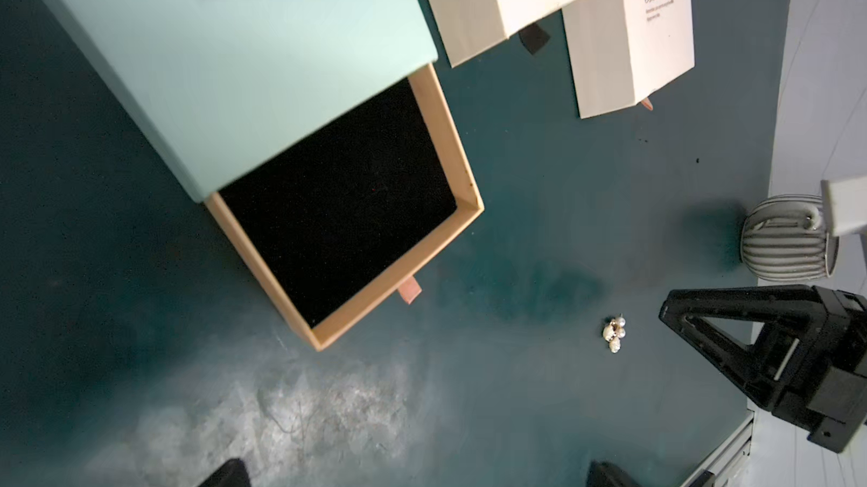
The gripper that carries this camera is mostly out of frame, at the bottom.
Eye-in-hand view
Prompt: Vertically, in the tool's frame, how far is it from the tool tip's line to the cream box at (634, 41) in inches?
Response: Up 4.3 inches

Prompt: Robot, how far are your fingertips from the open jewelry box drawer at (349, 213) in inches?
Response: 3.7 inches

Prompt: Side of the cream box at (634, 41) with respect to the end effector: left or right?
Response: Right

Prompt: How far ahead of the fingertips, along the gripper's axis, is the cream box at (634, 41) in inches?
Response: 6.8 inches

